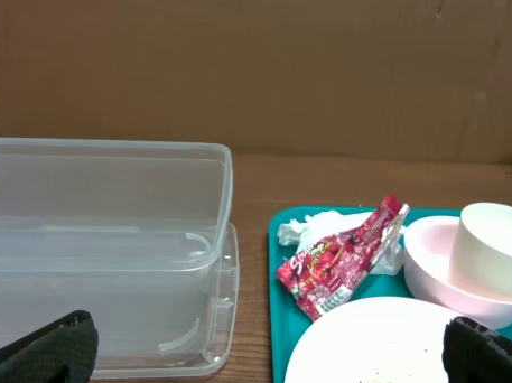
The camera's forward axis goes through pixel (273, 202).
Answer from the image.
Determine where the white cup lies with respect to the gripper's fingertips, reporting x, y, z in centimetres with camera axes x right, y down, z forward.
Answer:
16.8, 1.4, 16.6
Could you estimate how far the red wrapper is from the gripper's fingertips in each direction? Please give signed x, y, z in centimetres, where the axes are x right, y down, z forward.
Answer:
4.4, 2.9, 22.1
